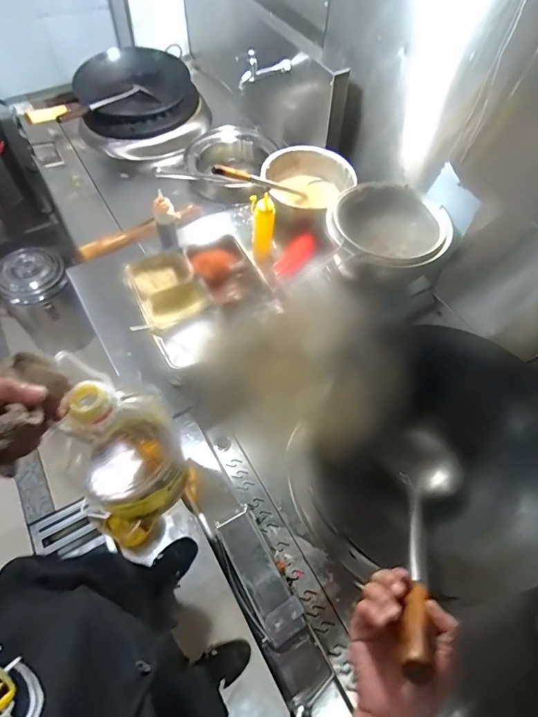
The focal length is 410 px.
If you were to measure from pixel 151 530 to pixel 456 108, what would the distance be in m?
1.49

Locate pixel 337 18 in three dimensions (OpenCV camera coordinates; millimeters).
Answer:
(177, -881, 1057)

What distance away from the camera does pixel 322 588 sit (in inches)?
28.32

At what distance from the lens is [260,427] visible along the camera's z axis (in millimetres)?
859

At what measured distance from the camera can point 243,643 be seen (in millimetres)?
1229

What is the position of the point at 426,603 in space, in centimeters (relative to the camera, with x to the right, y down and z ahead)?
(16.1, 25.1, 41.8)

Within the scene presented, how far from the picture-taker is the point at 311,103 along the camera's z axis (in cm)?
129.8

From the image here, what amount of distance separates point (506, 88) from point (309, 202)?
1.732ft

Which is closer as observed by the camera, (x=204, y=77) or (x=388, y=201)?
(x=388, y=201)

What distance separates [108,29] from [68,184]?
0.77 metres

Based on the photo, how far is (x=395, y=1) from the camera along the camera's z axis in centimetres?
101.8

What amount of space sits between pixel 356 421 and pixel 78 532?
1128 mm

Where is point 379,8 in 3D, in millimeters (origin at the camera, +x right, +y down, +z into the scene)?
(278, -883, 1028)

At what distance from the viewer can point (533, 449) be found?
2.228 feet

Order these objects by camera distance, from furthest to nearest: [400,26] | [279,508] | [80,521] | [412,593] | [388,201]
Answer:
[80,521] > [400,26] > [388,201] > [279,508] > [412,593]

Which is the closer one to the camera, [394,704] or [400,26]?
[394,704]

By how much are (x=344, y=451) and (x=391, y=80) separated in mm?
943

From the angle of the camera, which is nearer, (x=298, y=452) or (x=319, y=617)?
(x=319, y=617)

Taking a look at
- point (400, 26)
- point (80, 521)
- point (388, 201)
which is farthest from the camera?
point (80, 521)

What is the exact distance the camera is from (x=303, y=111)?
4.361 feet

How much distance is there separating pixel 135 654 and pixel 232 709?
1072 millimetres

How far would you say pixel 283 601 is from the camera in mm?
642

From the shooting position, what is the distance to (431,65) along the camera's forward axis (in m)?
1.17
